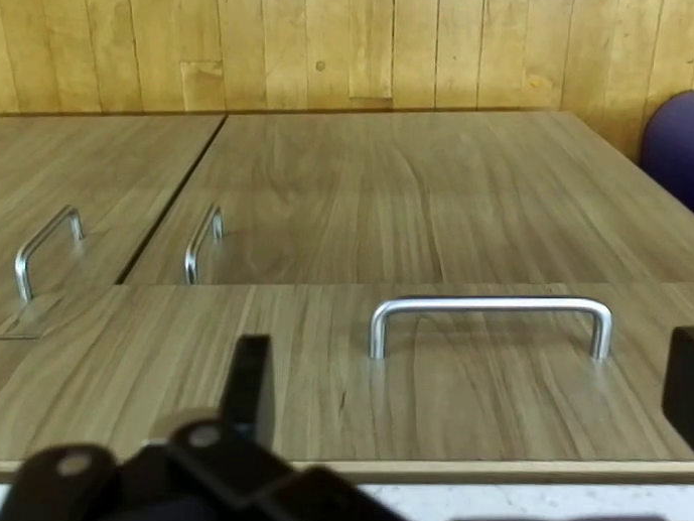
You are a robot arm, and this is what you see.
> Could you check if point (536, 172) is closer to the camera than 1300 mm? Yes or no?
Yes
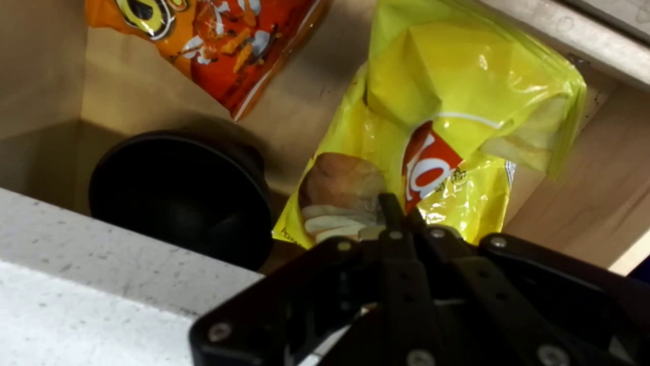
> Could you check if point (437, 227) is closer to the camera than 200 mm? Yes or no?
Yes
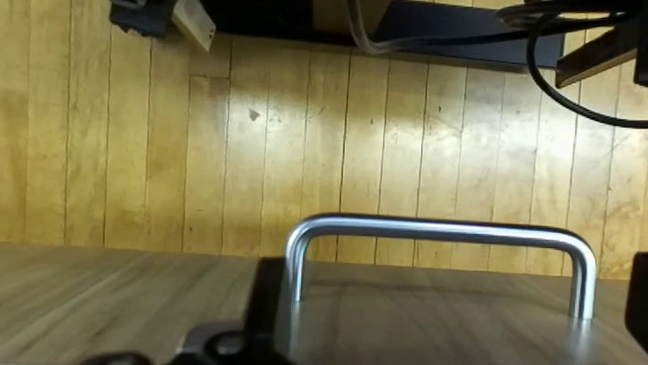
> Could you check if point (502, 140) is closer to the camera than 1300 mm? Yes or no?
Yes
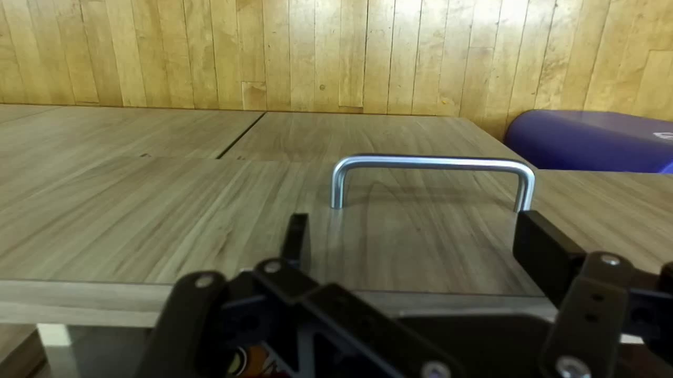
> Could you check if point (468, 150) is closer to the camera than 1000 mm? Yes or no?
Yes
